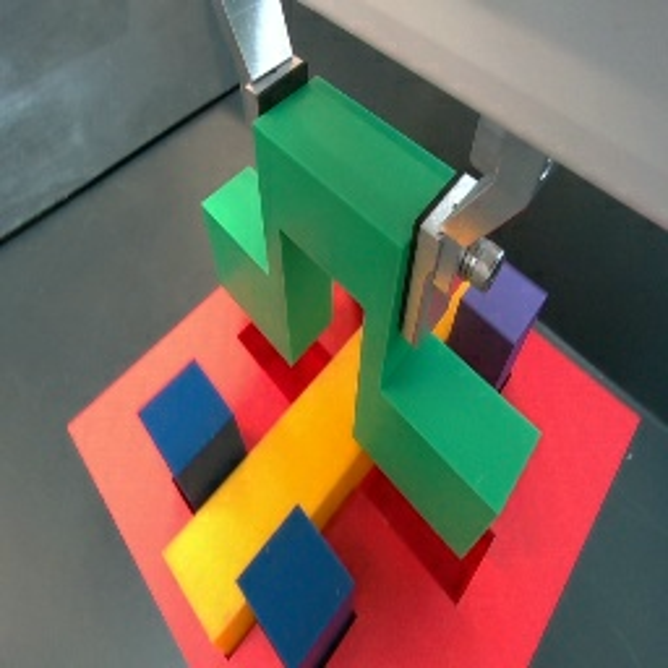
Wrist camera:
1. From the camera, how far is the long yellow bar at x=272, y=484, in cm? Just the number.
18.4
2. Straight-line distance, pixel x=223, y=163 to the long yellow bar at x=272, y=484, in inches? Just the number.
11.9
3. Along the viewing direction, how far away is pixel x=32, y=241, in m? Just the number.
0.371
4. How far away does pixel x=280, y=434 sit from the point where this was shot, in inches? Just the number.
7.6
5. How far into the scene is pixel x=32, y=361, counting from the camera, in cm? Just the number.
31.3
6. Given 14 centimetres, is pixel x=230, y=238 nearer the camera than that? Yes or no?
No.
